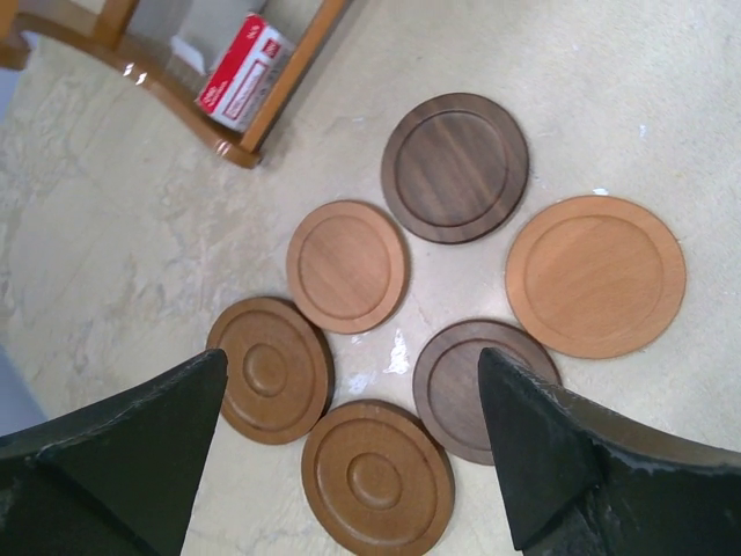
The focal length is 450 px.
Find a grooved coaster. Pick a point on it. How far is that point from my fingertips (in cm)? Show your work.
Where the fingertips would meet: at (351, 357), depth ≈ 14.8 cm
Grooved coaster: at (281, 371), depth ≈ 32.9 cm
Forward = object depth - fingertip depth = 32.9 - 14.8 = 18.1 cm
Right of the fingertips ≈ -6.1 cm
Down from the fingertips ≈ 4.0 cm
Distance = √(forward² + right² + down²) = √(18.1² + (-6.1)² + 4.0²) = 19.5 cm
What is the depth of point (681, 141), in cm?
23.0
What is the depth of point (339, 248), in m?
0.303
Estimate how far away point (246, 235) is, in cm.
34.0
